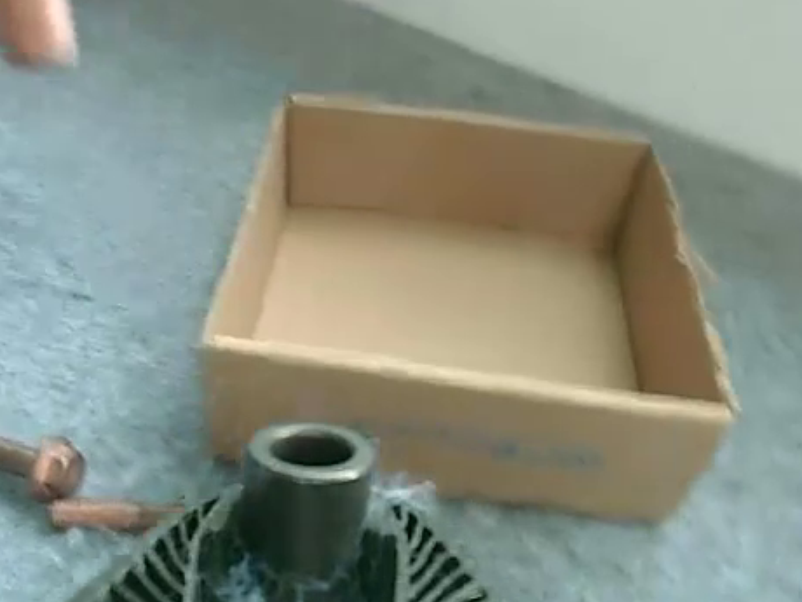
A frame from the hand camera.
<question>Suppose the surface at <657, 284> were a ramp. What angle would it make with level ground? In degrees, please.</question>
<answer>87 deg.</answer>
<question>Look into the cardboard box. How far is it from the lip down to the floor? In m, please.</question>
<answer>0.053 m.</answer>
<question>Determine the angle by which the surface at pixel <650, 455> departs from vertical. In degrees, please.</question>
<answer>0 deg.</answer>
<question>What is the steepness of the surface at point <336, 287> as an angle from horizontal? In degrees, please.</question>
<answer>3 deg.</answer>
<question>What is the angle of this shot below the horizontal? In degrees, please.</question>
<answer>42 deg.</answer>
